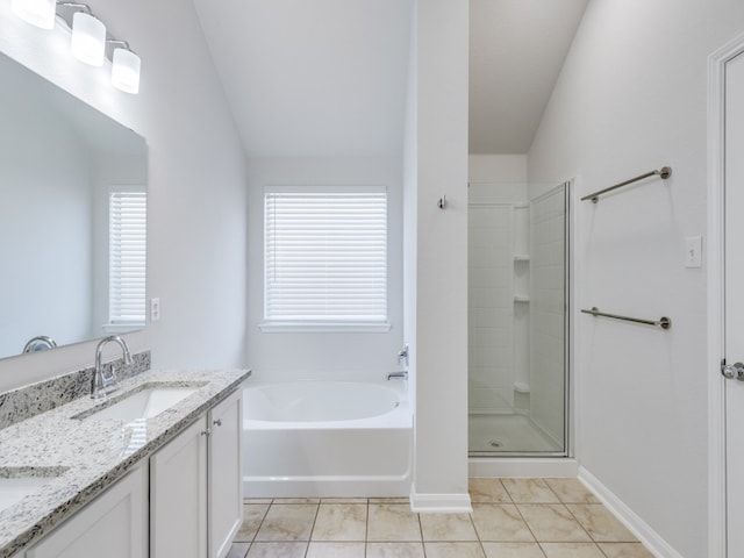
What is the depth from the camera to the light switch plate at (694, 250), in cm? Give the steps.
Edge pixels: (693, 236), (693, 268)
Real size parallel to the image plane ~ 13.2 cm
Size in pixels = 268 - 236 = 32 px
Focal length ~ 380 px
Depth = focal length * real size / size in pixels = 380 * 13.2 / 32 = 156.8 cm
